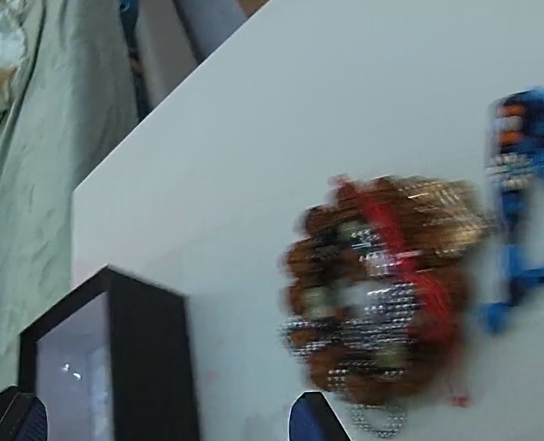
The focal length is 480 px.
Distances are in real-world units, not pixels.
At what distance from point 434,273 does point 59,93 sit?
59.6 cm

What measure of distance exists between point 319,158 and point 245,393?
0.408 feet

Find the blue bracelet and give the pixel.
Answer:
(542,204)

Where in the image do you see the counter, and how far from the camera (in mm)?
(315, 56), 278 mm

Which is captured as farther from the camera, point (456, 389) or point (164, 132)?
point (164, 132)

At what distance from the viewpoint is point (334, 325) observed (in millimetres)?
180

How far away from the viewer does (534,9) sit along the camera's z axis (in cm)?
18.8

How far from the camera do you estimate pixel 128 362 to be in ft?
0.70

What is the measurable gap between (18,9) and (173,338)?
1.26 m

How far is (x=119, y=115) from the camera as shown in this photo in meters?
0.62

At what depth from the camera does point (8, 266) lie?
19.29 inches

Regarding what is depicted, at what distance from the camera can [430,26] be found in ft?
0.75

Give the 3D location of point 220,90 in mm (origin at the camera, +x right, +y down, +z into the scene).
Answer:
(-33, -92, 331)

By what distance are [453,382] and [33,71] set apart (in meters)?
0.84

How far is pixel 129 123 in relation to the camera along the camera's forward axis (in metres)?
0.63

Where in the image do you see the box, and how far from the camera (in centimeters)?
[151, 376], 22.0 centimeters

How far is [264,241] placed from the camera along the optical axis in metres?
0.25

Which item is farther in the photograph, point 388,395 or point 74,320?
point 74,320

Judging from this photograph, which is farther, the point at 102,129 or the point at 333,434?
the point at 102,129

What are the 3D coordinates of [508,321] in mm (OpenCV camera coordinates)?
(88, 33, 159)

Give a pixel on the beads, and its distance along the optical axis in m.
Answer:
[377, 282], 0.181 m
